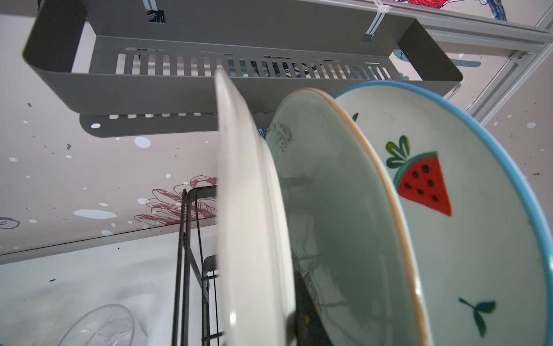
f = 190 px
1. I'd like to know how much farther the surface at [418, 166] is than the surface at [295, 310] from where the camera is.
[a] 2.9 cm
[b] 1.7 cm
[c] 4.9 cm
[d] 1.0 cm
[c] 4.9 cm
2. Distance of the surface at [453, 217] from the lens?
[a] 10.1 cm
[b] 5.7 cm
[a] 10.1 cm
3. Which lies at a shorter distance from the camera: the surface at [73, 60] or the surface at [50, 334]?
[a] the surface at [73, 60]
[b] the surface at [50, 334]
[a] the surface at [73, 60]
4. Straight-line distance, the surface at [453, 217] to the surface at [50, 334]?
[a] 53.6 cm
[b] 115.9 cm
[a] 53.6 cm
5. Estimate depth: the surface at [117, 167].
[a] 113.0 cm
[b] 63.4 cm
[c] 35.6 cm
[c] 35.6 cm
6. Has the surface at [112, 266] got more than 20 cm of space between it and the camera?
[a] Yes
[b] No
[a] Yes
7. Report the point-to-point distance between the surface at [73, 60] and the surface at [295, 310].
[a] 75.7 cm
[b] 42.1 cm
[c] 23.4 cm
[c] 23.4 cm
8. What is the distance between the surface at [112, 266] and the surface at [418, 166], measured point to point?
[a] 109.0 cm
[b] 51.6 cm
[b] 51.6 cm
